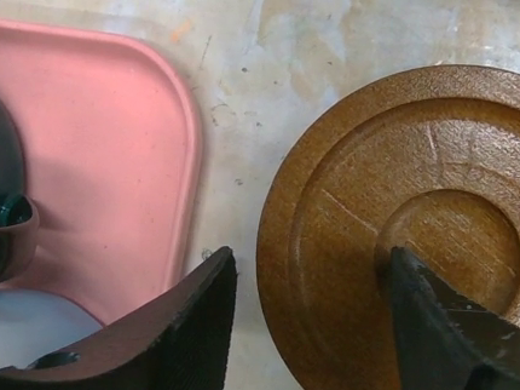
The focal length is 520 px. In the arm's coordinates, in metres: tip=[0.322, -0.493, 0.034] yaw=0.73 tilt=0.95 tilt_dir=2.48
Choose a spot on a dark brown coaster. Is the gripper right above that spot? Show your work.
Dark brown coaster: pixel (458, 164)
Going straight down, the gripper lands at: (314, 261)
Offset right in the image ≈ 0.040 m
Offset up in the image ≈ 0.027 m
Image right, in the arm's axes = (cos(yaw), sin(yaw)) = (cos(0.73), sin(0.73)) = (0.745, 0.667)
Image up, in the arm's axes = (-sin(yaw), cos(yaw)) = (-0.667, 0.745)
Move = offset right × image right + offset up × image up = 0.040 × (0.745, 0.667) + 0.027 × (-0.667, 0.745) = (0.012, 0.047) m
New position = tip + move = (0.322, -0.493) + (0.012, 0.047) = (0.334, -0.446) m
Length of the move = √(0.012² + 0.047²) = 0.049 m
Lined up (within 0.02 m)? 0.049 ≥ 0.02, so no
